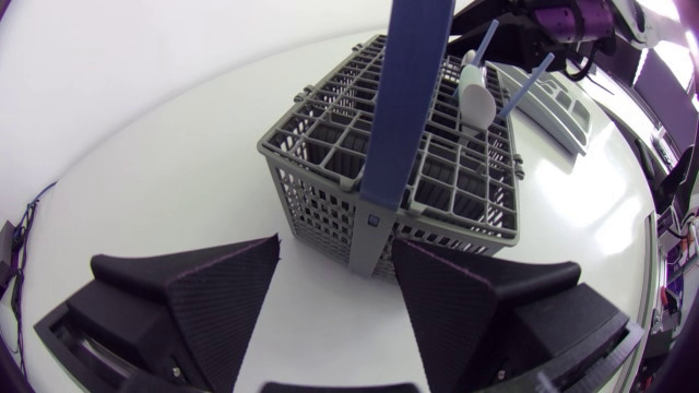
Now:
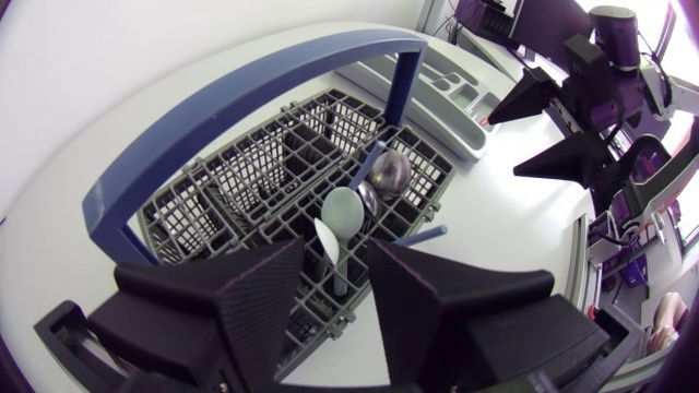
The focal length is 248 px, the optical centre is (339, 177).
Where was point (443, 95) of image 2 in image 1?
[551, 97]
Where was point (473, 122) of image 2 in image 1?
[574, 122]
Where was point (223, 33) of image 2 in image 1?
[338, 19]
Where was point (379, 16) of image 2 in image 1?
hidden
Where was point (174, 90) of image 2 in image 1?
[299, 63]
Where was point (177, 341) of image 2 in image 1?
on the gripper
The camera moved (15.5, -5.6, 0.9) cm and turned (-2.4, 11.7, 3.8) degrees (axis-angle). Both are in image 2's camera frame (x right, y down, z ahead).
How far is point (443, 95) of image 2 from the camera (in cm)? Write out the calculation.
Match in image 1: (551, 97)
Lens distortion: too large to triangulate
Depth: about 41.2 cm
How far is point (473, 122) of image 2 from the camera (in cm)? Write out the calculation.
Match in image 1: (574, 122)
Lens distortion: too large to triangulate
Depth: about 39.1 cm
